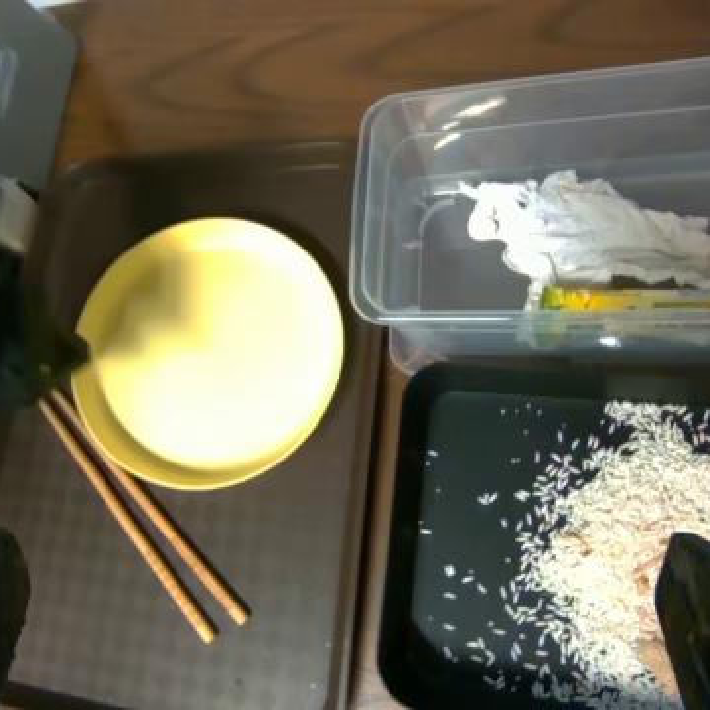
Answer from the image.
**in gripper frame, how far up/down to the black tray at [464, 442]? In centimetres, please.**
down 14.1 cm

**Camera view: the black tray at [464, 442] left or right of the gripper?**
right

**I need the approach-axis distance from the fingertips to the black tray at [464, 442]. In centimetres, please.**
~26.1 cm

